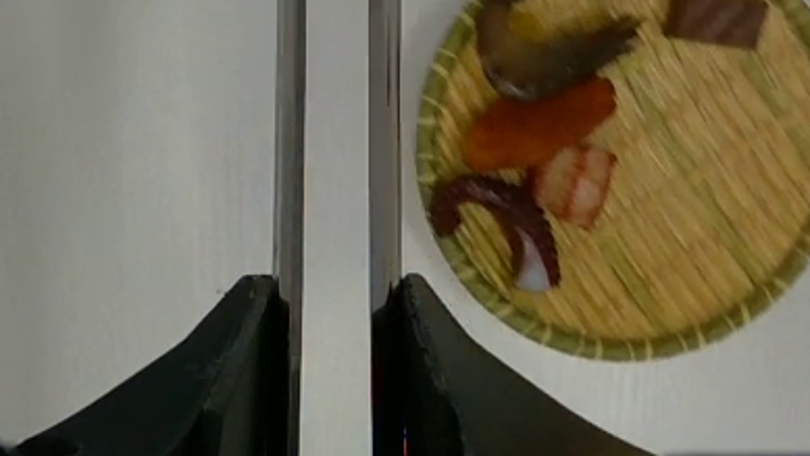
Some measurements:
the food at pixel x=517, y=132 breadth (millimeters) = 24
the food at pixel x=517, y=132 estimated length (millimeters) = 61
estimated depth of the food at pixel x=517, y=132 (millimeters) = 316
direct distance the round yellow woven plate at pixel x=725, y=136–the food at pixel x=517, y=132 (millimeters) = 97
